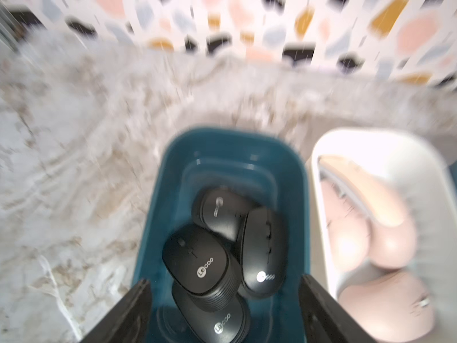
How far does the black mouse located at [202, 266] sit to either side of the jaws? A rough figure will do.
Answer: 2 cm to the left.
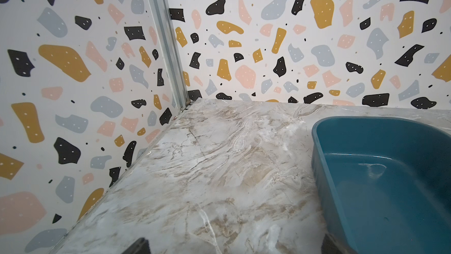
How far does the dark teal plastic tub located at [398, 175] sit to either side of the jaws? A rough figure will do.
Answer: 24 cm to the right.
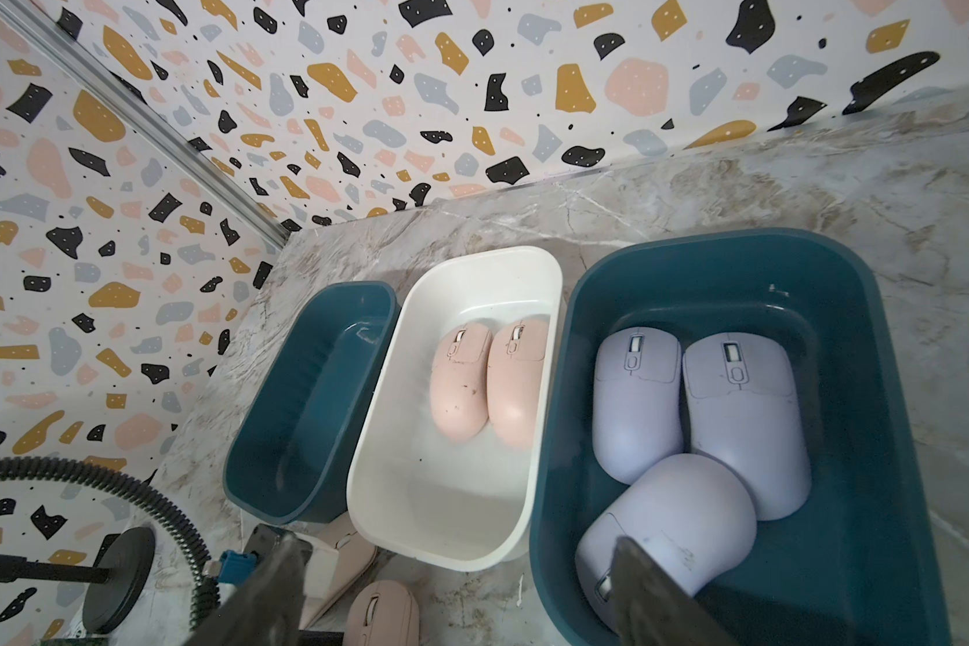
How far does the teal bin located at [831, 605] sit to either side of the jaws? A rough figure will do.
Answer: 19 cm to the right.
